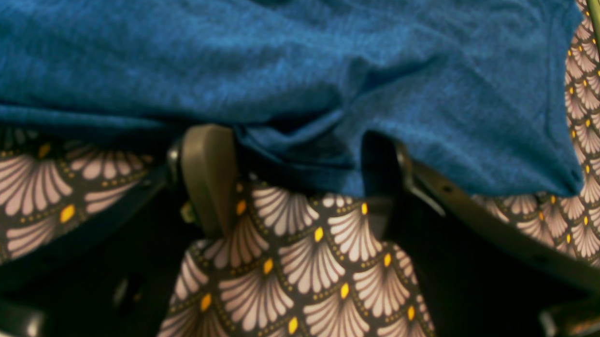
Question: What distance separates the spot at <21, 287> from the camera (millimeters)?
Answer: 44

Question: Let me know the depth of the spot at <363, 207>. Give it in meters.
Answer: 0.131

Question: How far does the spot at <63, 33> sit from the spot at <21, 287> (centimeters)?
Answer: 9.1

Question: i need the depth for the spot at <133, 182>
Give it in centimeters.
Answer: 10.7

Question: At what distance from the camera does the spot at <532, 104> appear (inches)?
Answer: 7.3

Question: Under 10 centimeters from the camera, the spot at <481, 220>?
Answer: Yes.

